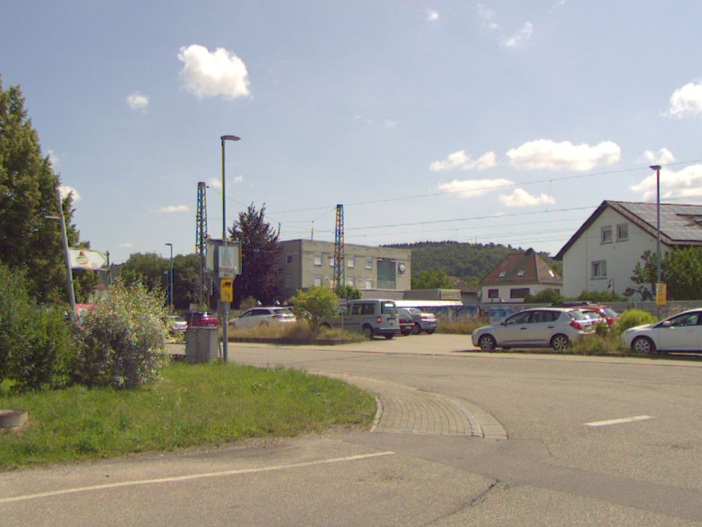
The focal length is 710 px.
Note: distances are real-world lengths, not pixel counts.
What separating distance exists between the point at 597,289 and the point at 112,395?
4856cm

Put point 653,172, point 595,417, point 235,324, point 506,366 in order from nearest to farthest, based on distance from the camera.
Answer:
1. point 595,417
2. point 506,366
3. point 653,172
4. point 235,324

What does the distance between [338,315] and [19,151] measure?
53.0ft

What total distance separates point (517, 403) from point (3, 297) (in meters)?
9.30

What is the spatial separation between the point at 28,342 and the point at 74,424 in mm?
5175

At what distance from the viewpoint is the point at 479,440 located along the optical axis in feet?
30.2

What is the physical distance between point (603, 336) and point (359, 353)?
7.82m

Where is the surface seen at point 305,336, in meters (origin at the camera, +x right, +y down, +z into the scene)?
(-2.13, 3.21, 32.61)

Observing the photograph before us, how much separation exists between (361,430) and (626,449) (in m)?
3.21

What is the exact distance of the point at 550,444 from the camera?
8.91 m

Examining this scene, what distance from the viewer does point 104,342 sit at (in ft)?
47.2

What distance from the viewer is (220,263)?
19987 mm

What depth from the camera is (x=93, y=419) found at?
28.6ft

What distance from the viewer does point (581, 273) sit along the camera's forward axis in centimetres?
6498

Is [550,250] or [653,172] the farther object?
[550,250]

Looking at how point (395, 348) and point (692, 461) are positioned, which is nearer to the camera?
point (692, 461)

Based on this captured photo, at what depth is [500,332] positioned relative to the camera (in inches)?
1048

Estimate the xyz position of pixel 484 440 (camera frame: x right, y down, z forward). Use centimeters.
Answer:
(163, 212, 907)

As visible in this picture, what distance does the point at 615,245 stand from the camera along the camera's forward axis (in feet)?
201

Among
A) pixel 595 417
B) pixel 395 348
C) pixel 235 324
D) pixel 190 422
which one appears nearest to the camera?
pixel 190 422

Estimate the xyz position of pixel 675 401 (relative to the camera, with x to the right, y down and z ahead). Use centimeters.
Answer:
(532, 224, 1259)

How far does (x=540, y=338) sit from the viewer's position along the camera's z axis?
25.8 meters

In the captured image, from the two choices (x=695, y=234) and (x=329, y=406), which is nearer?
(x=329, y=406)
